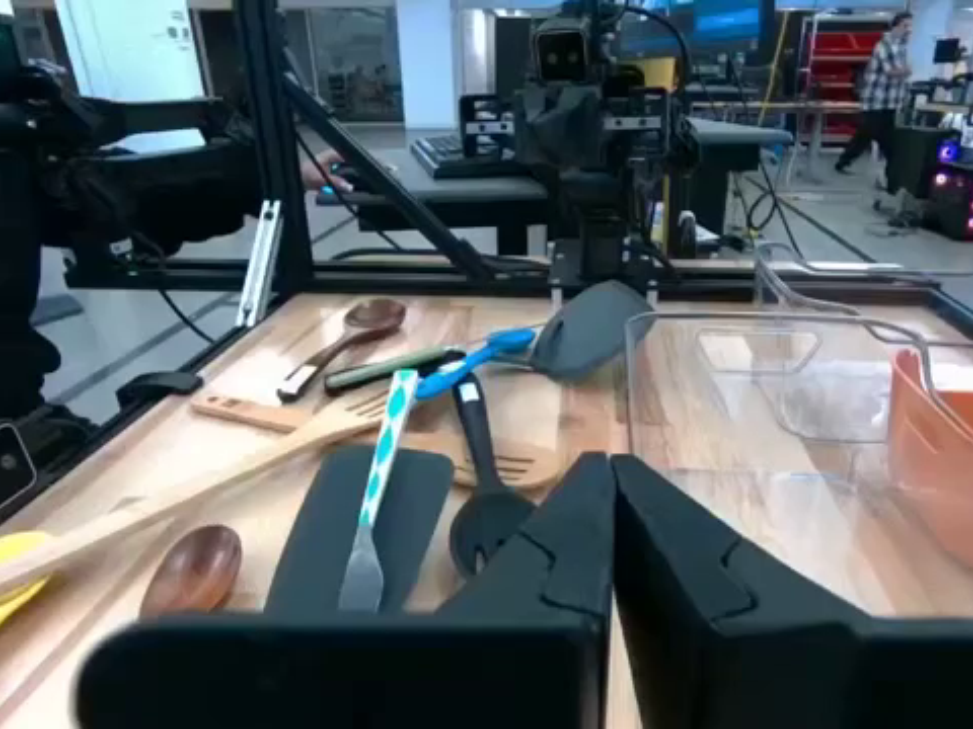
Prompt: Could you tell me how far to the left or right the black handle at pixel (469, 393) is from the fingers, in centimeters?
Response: Looks like 7.0 cm to the left.

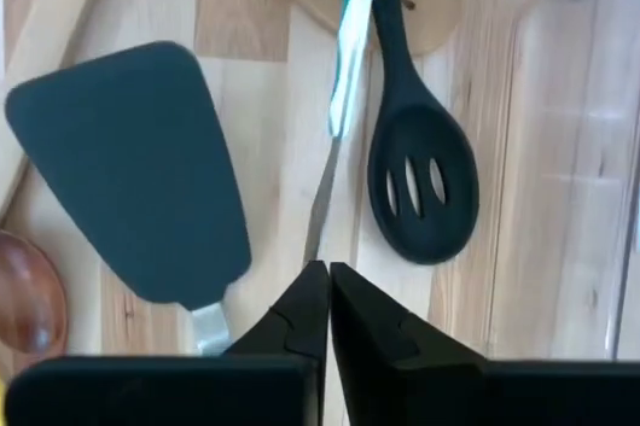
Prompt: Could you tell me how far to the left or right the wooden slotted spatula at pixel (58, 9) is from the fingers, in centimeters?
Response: Looks like 12.0 cm to the left.

